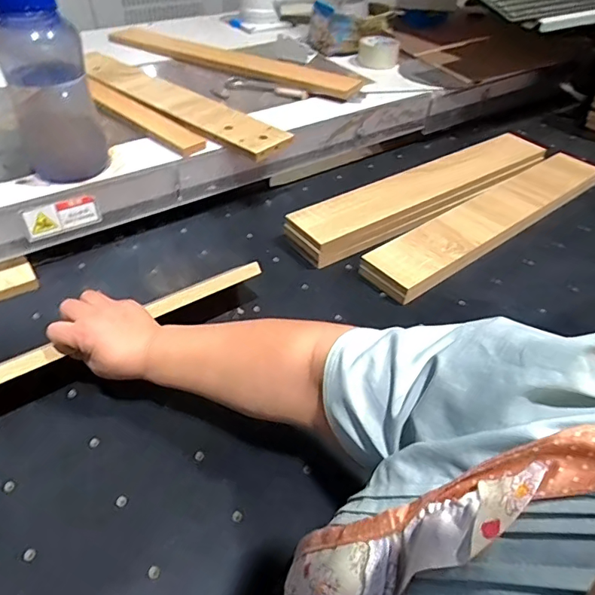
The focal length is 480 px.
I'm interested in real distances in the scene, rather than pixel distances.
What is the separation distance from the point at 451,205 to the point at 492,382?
67.8cm

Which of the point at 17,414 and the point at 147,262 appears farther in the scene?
the point at 147,262

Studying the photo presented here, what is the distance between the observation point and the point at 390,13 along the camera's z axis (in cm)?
120.6

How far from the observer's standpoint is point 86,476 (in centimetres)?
47.4

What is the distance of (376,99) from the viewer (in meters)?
1.009

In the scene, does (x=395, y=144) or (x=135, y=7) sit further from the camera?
(x=135, y=7)

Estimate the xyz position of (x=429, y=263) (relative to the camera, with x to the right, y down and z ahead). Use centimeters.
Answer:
(19.1, -4.8, 69.6)

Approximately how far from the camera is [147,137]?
30.16 inches

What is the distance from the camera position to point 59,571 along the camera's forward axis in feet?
1.349

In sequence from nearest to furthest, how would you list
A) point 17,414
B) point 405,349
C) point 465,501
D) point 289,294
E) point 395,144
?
1. point 465,501
2. point 405,349
3. point 17,414
4. point 289,294
5. point 395,144

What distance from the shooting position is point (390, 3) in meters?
1.305

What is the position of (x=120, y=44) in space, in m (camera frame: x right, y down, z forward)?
(-0.411, -0.585, 1.115)

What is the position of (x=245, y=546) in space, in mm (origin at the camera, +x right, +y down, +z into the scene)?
(-46, 221, 427)

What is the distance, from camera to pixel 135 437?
50.6 cm

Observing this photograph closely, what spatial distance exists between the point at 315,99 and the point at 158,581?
846 mm

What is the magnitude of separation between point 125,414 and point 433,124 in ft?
2.957

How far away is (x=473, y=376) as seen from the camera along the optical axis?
241 mm

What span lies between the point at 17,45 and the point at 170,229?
0.309 m

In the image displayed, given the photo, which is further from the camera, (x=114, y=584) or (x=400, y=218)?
(x=400, y=218)

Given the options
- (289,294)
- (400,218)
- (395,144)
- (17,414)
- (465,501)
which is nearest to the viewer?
(465,501)

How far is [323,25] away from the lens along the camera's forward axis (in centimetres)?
112.8

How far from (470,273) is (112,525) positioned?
581 mm

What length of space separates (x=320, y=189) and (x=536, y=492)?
782 millimetres
